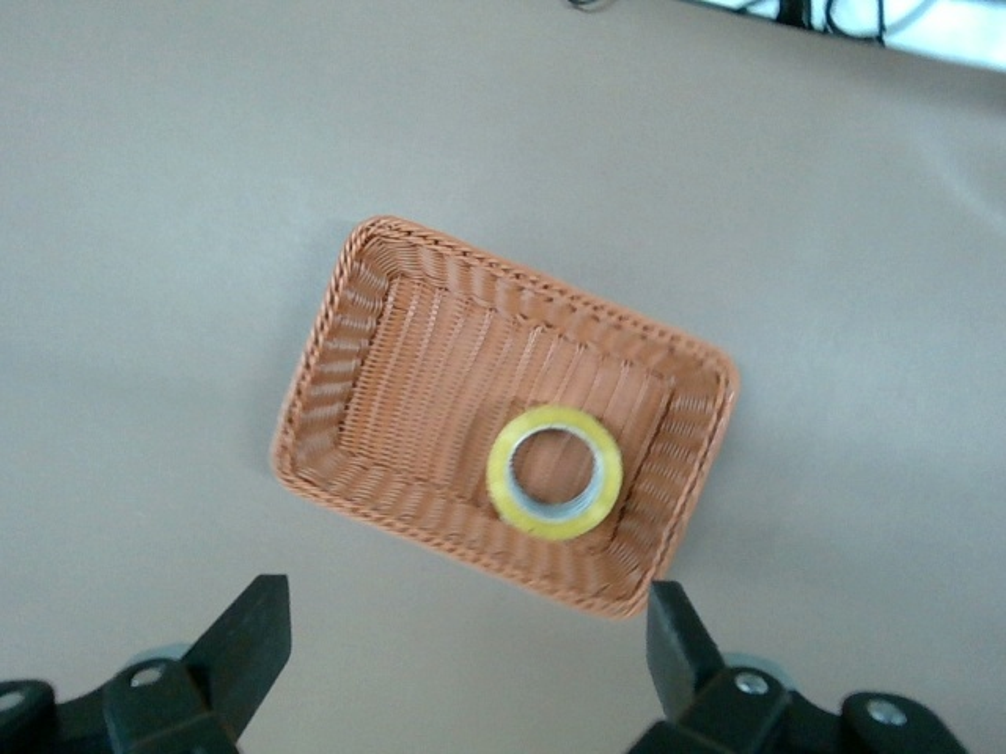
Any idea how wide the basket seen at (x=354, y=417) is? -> 24.7 cm, roughly.
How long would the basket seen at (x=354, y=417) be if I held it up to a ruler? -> My estimate is 34.7 cm.
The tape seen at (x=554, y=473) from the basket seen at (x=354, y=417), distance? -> The distance is about 19.3 cm.
